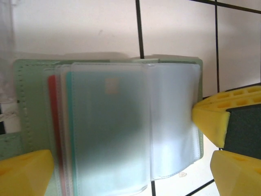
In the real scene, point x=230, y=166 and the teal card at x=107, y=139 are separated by 7 centimeters, point to point.
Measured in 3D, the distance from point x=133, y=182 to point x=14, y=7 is 14 centimeters.
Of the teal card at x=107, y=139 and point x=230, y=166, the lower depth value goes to point x=230, y=166.
